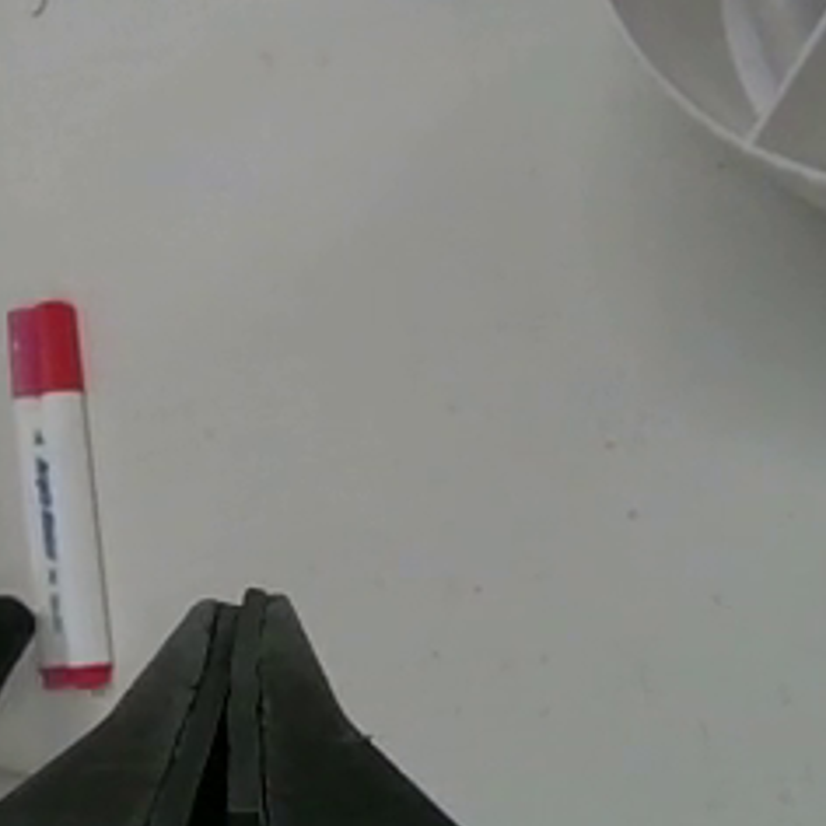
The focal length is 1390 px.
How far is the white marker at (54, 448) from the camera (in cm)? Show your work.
Actual size ≈ 12.0 cm
Opposite edges: (41, 306), (78, 686)
Apparent size = √((78 − 41)² + (686 − 306)²) = 382 px
Depth = focal length × actual size ÷ apparent size = 1390 × 12.0 ÷ 382 = 43.7 cm
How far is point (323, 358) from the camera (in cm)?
38.3
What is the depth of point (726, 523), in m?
0.312
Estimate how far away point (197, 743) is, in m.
0.101
